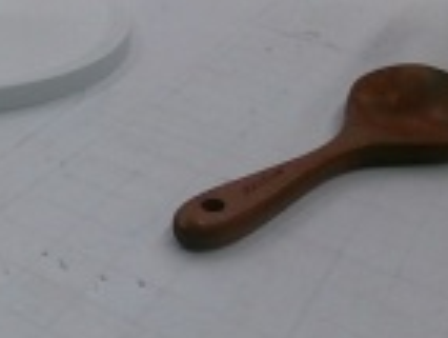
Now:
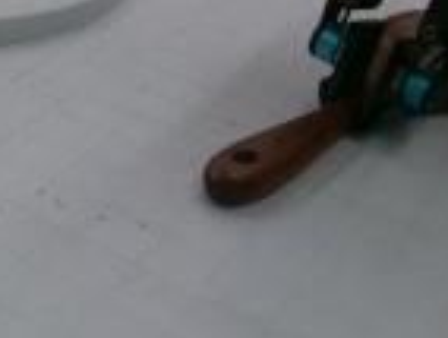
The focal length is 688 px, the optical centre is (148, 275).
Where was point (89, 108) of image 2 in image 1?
[90, 170]
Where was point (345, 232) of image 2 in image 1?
[334, 284]
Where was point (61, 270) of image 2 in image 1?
[64, 329]
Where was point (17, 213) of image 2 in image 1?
[22, 274]
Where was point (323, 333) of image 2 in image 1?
out of view
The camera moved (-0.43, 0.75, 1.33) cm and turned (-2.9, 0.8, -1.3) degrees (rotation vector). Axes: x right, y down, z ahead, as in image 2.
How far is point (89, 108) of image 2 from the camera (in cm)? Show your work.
Match in image 1: (90, 170)
Lens distortion: small
Corrected for the turn = (90, 170) rotated by (2.9, -0.8, 1.3) degrees = (83, 132)
Shift in y = 132 - 108 = 24 px
Pixels from centre = 132 - 275 = -143 px
Depth = (focal length × move down - pixels from centre × move ahead) / shift = (688 × 0.75 - (-143) × 1.33) / 24 = (516 - (-190.19)) / 24 = 706.19 / 24 = 29.4 cm
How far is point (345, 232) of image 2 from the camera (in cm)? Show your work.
Match in image 1: (334, 284)
Lens distortion: small
Corrected for the turn = (334, 284) rotated by (2.9, -0.8, 1.3) degrees = (324, 253)
Shift in x = 324 - 345 = -21 px
Pixels from centre = 324 - 148 = 176 px
Depth = (focal length × move right - pixels from centre × move ahead) / shift = (688 × (-0.43) - 176 × 1.33) / (-21) = (-295.84 - 234.08) / (-21) = -529.92 / (-21) = 25.2 cm
